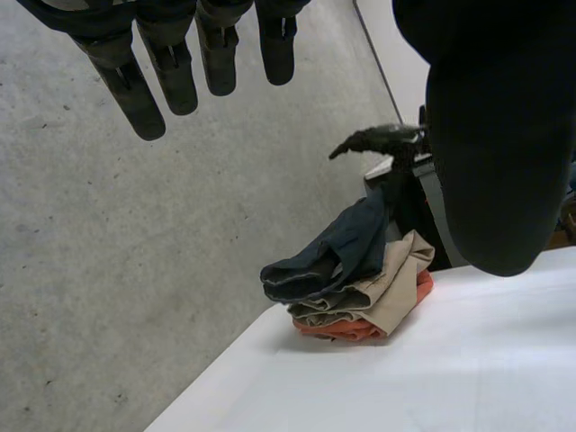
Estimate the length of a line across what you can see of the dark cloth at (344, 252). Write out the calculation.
Physical size ≈ 23.0 cm
Edge pixels: (278, 301), (387, 222)
Size in the image = √((387 − 278)² + (301 − 222)²) = 135 px
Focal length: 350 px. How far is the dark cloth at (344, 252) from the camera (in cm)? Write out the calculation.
Depth = focal length × physical size ÷ size in the image = 350 × 23.0 ÷ 135 = 59.6 cm
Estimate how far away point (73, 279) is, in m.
0.60
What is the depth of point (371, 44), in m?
2.33
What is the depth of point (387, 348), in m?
0.53
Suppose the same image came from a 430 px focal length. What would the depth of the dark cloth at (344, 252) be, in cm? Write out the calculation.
Depth = focal length × physical size ÷ size in the image = 430 × 23.0 ÷ 135 = 73.3 cm
